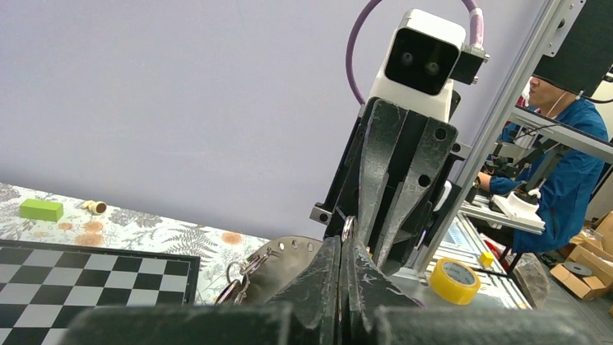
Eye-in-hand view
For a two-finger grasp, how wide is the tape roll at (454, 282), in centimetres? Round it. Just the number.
10
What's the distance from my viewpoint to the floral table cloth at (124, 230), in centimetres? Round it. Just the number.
64
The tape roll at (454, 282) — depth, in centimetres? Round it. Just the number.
77
